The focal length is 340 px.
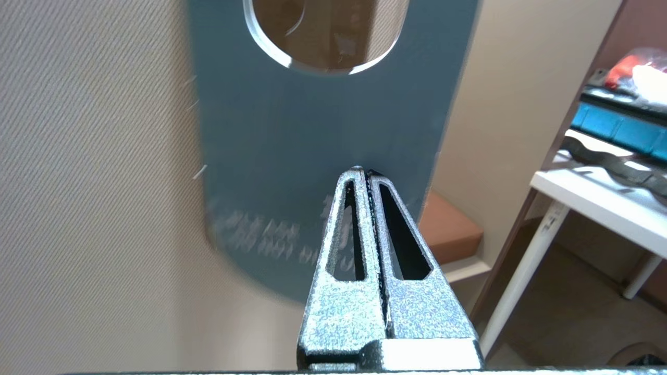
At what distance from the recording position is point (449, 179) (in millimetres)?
986

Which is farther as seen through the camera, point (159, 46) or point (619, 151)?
point (619, 151)

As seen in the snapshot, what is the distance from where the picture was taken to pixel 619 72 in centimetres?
105.8

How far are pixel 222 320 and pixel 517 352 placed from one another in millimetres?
1298

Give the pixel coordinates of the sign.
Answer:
(292,130)

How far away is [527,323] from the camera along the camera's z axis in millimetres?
1310

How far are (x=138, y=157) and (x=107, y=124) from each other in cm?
1.9

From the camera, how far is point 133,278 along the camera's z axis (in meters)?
0.181

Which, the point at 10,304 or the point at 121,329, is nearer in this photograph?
the point at 10,304

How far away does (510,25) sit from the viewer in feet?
2.498

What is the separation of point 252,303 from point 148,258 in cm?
7.4

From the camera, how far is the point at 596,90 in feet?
3.432

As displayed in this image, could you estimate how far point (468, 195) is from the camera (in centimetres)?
93.4

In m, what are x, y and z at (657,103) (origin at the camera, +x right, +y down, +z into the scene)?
(0.835, -0.243, 0.855)

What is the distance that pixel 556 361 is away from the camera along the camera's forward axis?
117.1 cm

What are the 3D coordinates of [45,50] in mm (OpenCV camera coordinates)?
(-107, -55, 122)

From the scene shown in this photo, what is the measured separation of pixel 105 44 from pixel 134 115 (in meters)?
0.029

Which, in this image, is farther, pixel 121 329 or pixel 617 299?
pixel 617 299
